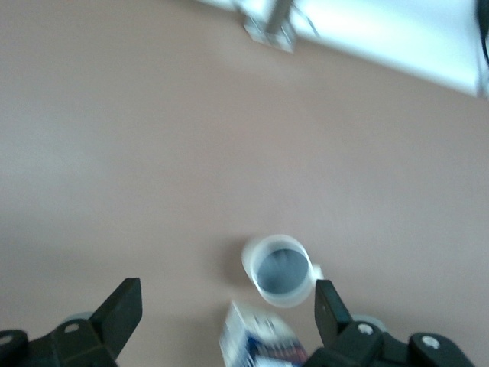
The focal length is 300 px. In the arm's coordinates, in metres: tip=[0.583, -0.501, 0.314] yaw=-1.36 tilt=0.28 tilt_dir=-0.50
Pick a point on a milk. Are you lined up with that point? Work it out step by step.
Milk: at (264, 339)
Spot straight below the gripper: (204, 251)
Error right in the picture ~ 0.071 m
Error up in the picture ~ -0.105 m
Picture right, in the arm's axes = (cos(yaw), sin(yaw)) = (cos(-1.36), sin(-1.36)) = (0.209, -0.978)
Picture up, in the arm's axes = (-sin(yaw), cos(yaw)) = (0.978, 0.209)
Move = error right * picture right + error up * picture up = 0.071 * (0.209, -0.978) + (-0.105) * (0.978, 0.209) = (-0.088, -0.091) m
Goal = tip + move = (0.583, -0.501) + (-0.088, -0.091) = (0.495, -0.592) m
Length of the move = sqrt((-0.088)**2 + (-0.091)**2) = 0.127 m
Lined up (within 0.02 m)? 0.127 >= 0.02, so no
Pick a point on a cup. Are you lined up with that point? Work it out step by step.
Cup: at (281, 270)
Spot straight below the gripper: (204, 251)
Error right in the picture ~ 0.108 m
Error up in the picture ~ -0.026 m
Picture right, in the arm's axes = (cos(yaw), sin(yaw)) = (cos(-1.36), sin(-1.36)) = (0.209, -0.978)
Picture up, in the arm's axes = (-sin(yaw), cos(yaw)) = (0.978, 0.209)
Move = error right * picture right + error up * picture up = 0.108 * (0.209, -0.978) + (-0.026) * (0.978, 0.209) = (-0.003, -0.111) m
Goal = tip + move = (0.583, -0.501) + (-0.003, -0.111) = (0.580, -0.612) m
Length of the move = sqrt((-0.003)**2 + (-0.111)**2) = 0.111 m
Lined up (within 0.02 m)? 0.111 >= 0.02, so no
